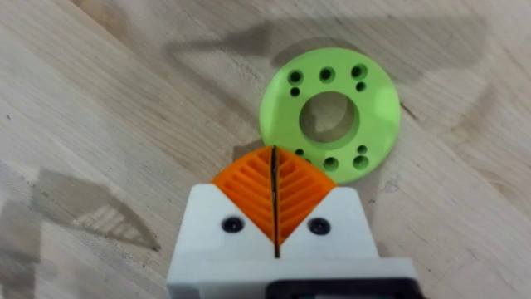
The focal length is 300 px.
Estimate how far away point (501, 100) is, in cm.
20.2
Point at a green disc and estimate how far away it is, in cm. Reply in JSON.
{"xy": [347, 157], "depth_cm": 19.9}
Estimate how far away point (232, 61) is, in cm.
20.5
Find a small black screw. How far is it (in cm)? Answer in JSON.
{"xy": [318, 223], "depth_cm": 13.9}
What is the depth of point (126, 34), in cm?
20.4
